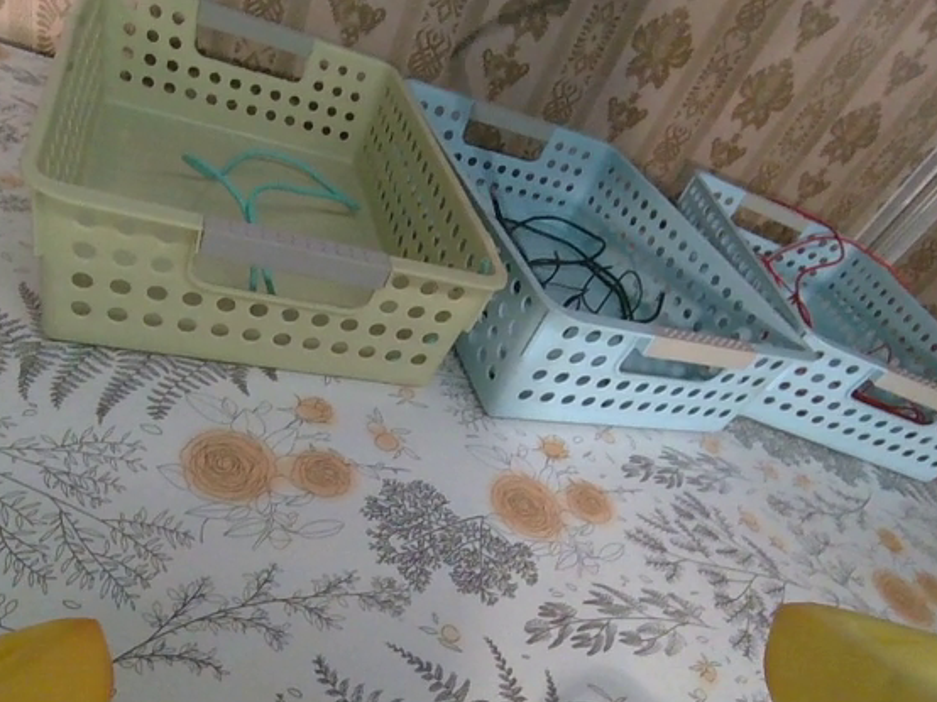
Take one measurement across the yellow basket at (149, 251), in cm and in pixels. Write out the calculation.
Physical size ≈ 21.2 cm
Edge pixels: (26, 154), (475, 214)
Size in pixels = √((475 - 26)² + (214 - 154)²) = 453 px
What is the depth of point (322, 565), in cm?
26.4
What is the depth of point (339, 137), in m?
0.53
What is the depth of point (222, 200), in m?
0.42
